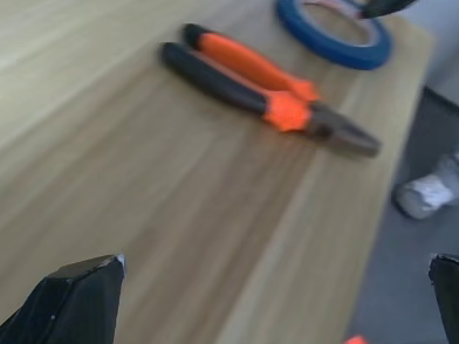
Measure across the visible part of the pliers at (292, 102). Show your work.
Actual span ~ 15.3 cm
Endpoints: (171, 42), (380, 146)
Span in the image = sqrt((380 - 171)**2 + (146 - 42)**2) = 233 px
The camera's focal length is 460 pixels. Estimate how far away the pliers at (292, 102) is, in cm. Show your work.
Distance = focal length * actual span / span in the image = 460 * 15.3 / 233 = 30.2 cm
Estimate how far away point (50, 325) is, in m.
0.068
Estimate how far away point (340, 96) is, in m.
0.360
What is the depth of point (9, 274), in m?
0.188
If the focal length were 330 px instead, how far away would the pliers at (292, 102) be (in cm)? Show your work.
Distance = focal length * actual span / span in the image = 330 * 15.3 / 233 = 21.7 cm
